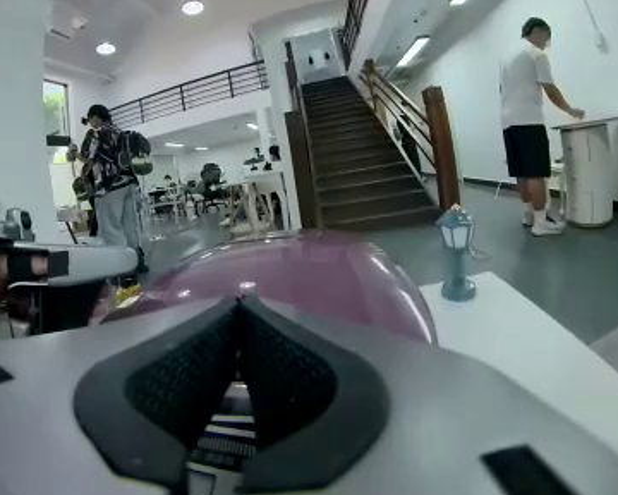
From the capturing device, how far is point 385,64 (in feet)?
13.724

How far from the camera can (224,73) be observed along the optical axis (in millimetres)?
5408

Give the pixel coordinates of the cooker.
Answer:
(333, 268)

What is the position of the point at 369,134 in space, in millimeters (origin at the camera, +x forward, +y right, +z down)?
(3687, 971, -1624)

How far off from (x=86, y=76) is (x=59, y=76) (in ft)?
3.145

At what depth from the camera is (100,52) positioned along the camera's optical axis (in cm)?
420.6

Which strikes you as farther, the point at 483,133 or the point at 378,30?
the point at 483,133

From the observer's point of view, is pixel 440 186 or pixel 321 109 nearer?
pixel 440 186

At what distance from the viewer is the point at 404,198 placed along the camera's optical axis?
2814 millimetres

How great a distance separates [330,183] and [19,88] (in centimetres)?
309.2

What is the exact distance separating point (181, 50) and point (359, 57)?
5066 millimetres

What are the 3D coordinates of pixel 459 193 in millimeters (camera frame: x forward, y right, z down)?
(2374, 1437, -438)

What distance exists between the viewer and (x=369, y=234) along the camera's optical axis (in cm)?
263.2

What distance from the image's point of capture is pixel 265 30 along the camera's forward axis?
5.466 metres

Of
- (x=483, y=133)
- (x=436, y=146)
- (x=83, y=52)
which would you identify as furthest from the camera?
(x=83, y=52)

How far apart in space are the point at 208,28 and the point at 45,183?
711.7 centimetres

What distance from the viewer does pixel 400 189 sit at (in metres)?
2.924

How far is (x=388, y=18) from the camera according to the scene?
2339 millimetres
